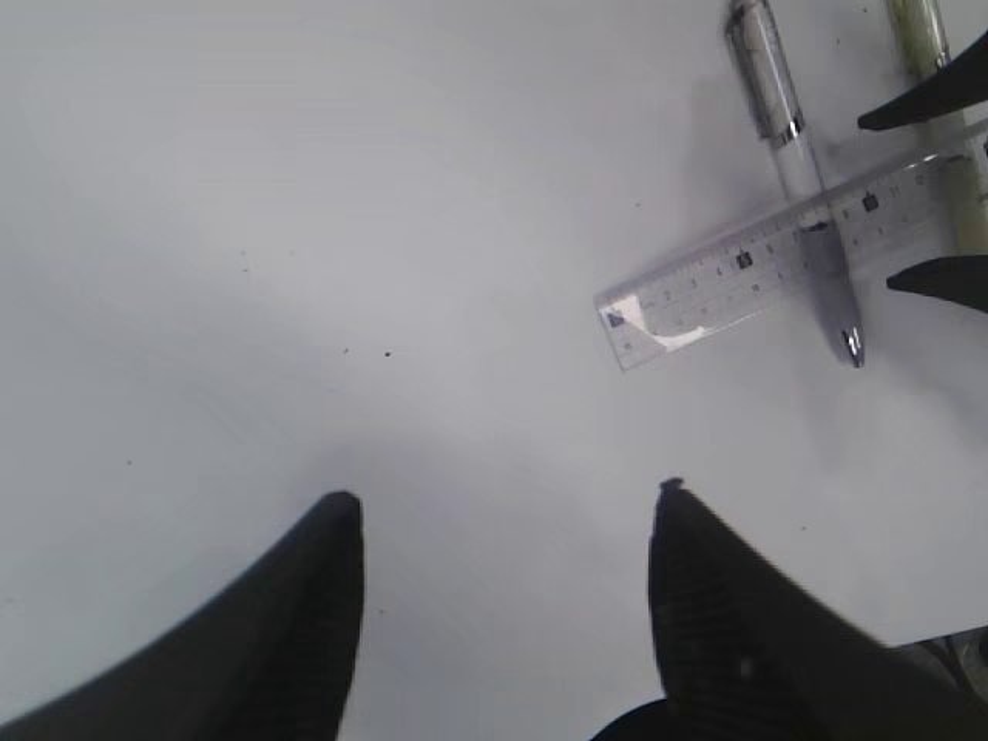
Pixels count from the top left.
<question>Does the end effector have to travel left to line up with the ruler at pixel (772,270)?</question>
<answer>No.</answer>
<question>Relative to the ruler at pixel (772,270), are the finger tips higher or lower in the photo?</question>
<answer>Lower.</answer>
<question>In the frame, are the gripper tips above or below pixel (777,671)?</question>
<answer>Above.</answer>
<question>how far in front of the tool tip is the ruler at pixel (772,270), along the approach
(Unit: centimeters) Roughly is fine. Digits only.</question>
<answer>15</answer>
